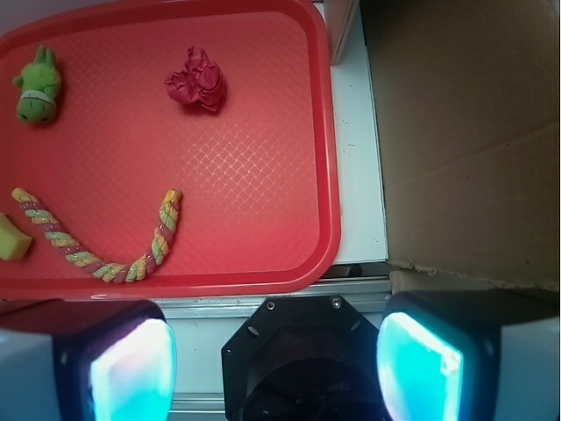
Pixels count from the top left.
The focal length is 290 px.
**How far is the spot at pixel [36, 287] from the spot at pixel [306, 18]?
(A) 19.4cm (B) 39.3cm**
(B)

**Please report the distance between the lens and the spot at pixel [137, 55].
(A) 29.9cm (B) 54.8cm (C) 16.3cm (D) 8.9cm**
(A)

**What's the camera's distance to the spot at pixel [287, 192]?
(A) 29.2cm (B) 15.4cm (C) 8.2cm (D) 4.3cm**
(A)

